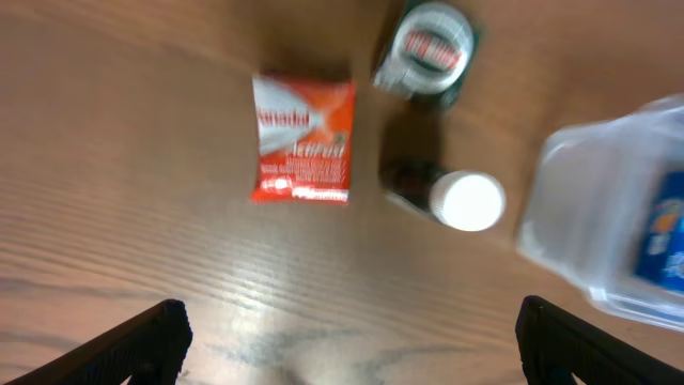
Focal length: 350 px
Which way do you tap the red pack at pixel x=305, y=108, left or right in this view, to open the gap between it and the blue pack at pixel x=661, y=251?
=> Left
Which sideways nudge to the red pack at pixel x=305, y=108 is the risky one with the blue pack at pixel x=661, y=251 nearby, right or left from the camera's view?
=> Right
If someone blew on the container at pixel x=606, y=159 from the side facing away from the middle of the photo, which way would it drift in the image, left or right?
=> Left
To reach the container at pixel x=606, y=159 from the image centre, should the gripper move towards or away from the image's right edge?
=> Towards
